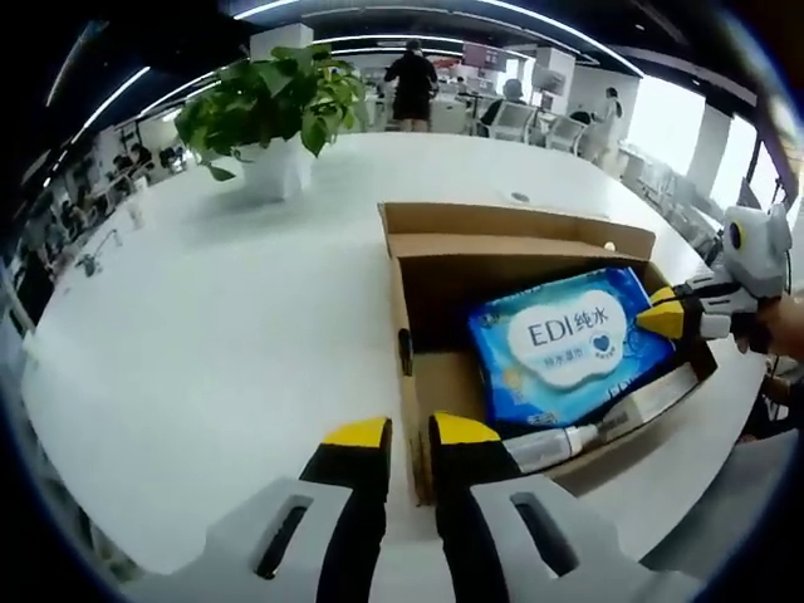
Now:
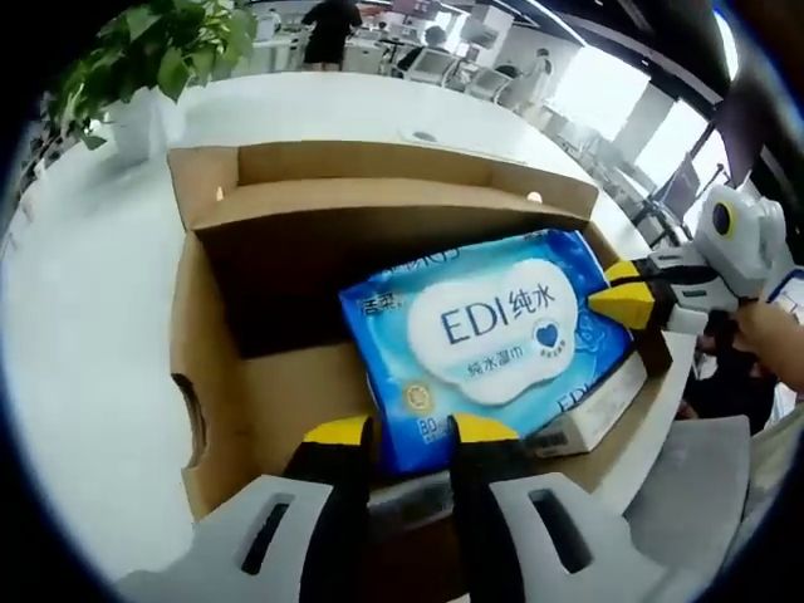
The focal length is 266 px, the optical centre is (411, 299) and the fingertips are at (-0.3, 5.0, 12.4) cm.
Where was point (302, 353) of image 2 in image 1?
[439, 352]
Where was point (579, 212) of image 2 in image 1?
[641, 255]
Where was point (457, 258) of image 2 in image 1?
[541, 290]
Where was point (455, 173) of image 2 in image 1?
[548, 229]
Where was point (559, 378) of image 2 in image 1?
[611, 374]
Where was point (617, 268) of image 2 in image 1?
[659, 293]
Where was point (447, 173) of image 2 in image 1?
[542, 230]
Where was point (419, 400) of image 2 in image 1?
[512, 381]
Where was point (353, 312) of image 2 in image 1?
[475, 323]
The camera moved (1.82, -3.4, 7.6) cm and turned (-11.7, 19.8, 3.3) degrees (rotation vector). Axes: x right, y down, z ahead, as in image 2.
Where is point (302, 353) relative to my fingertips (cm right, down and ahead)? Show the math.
Match in image 1: (439, 352)
Lens distortion: small
Without the rotation = (439, 352) rotated by (11.7, -19.8, -3.3) degrees = (347, 298)
Disparity in y = 298 - 353 = -55 px
Pixels from centre = 298 - 299 = -1 px
Depth = (focal length * move down - pixels from centre * move ahead) / disparity = (266 * (-3.4) - (-1) * 7.6) / (-55) = (-904.4 - (-7.6)) / (-55) = -896.8 / (-55) = 16.3 cm
Right of the camera ≈ -7.3 cm
Down from the camera ≈ 3.6 cm
Offset = (right, down, depth) - fingertips = (-7.3, 3.6, 16.3) - (-0.3, 5.0, 12.4) = (-7.0, -1.4, 3.9) cm
Between the fingers? no
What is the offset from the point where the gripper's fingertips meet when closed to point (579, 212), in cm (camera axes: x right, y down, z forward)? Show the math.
Match in image 1: (641, 255)
Lens distortion: too large to triangulate
Estimated depth ≈ 21.2 cm
Right of the camera ≈ 16.4 cm
Down from the camera ≈ -8.4 cm
Offset = (right, down, depth) - fingertips = (16.4, -8.4, 21.2) - (-0.3, 5.0, 12.4) = (16.7, -13.4, 8.8) cm
Between the fingers? no
